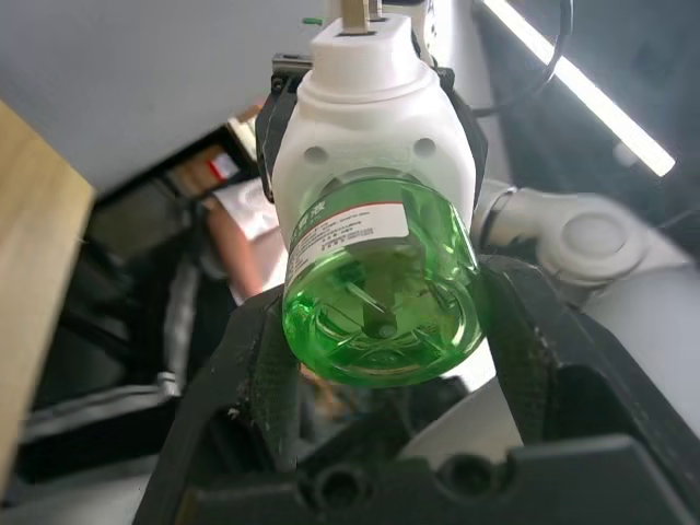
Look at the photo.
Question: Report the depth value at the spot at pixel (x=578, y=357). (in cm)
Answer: 6 cm

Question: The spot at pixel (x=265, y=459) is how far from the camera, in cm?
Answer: 7 cm

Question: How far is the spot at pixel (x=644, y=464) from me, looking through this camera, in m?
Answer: 0.05 m

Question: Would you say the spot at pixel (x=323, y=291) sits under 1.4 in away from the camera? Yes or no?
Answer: No

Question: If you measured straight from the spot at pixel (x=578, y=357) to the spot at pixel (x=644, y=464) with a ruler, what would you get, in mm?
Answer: 17 mm

